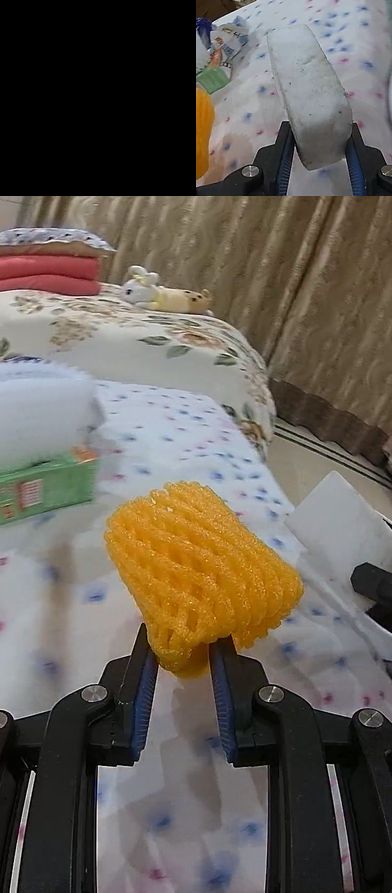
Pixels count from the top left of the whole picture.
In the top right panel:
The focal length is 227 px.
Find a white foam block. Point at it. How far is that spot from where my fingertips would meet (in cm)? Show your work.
Where the fingertips would meet: pixel (318, 132), depth ≈ 12.9 cm
White foam block: pixel (310, 89), depth ≈ 10.0 cm
Ahead = object depth − fingertip depth = 10.0 − 12.9 = -2.9 cm
Right of the fingertips ≈ -0.4 cm
Down from the fingertips ≈ -2.8 cm
Distance = √(ahead² + right² + down²) = √((-2.9)² + (-0.4)² + (-2.8)²) = 4.1 cm
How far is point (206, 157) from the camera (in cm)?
14.4
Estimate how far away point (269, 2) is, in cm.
40.3
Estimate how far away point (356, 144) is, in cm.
9.6
